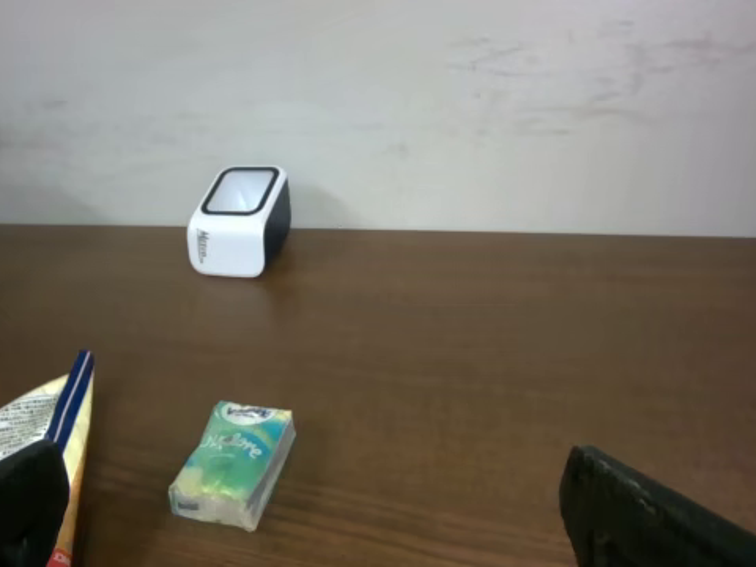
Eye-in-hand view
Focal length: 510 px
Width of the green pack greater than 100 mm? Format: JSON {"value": false}
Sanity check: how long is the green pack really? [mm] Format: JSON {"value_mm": 71}
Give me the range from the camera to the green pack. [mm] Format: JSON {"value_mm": 276}
